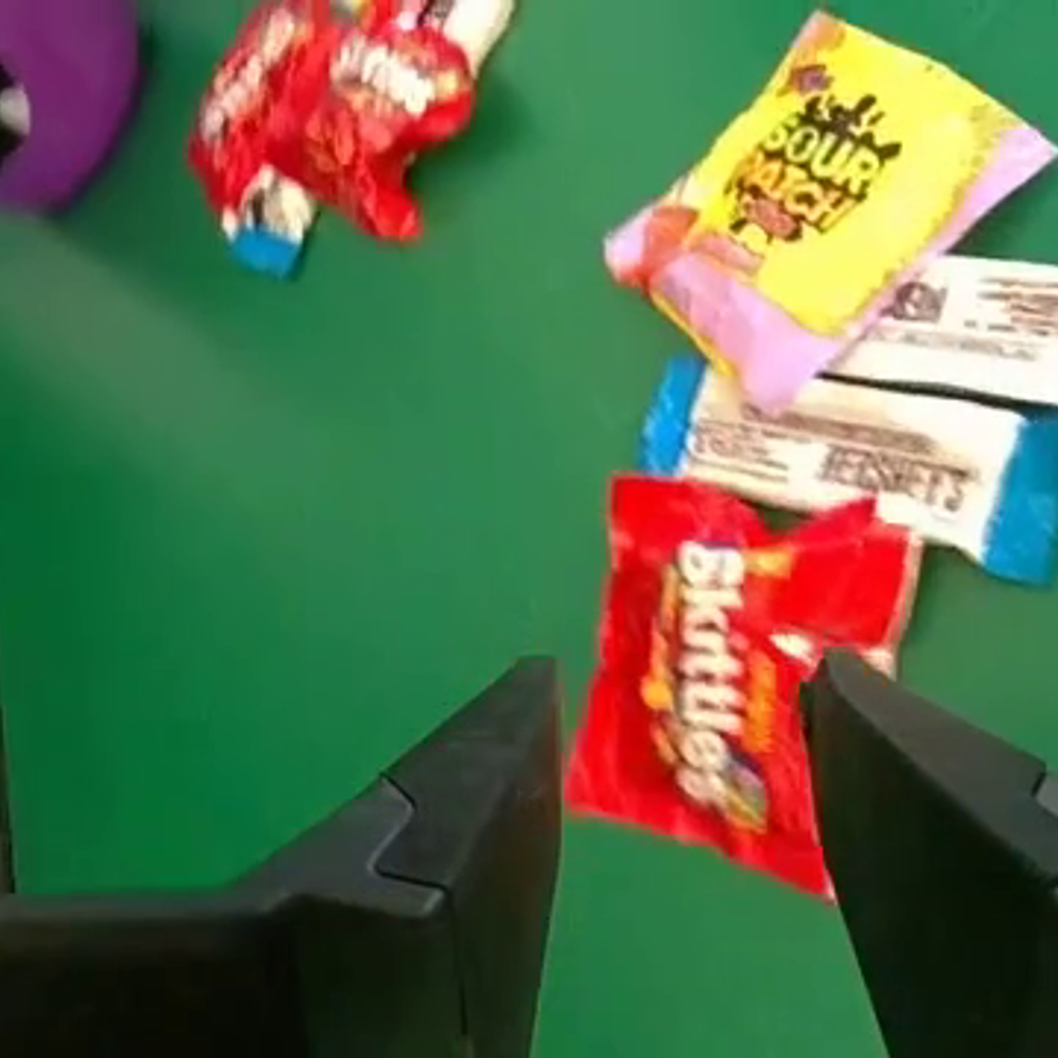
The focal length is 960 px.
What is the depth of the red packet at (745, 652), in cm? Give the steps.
Actual size ≈ 7.3 cm
Edges: (717, 852), (765, 520)
Size in pixels = √((765 − 717)² + (852 − 520)²) = 335 px
Distance = focal length × actual size / size in pixels = 960 × 7.3 / 335 = 20.9 cm
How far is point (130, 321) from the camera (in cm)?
37.9
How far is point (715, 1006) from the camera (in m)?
0.20
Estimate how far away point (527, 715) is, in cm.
8.4
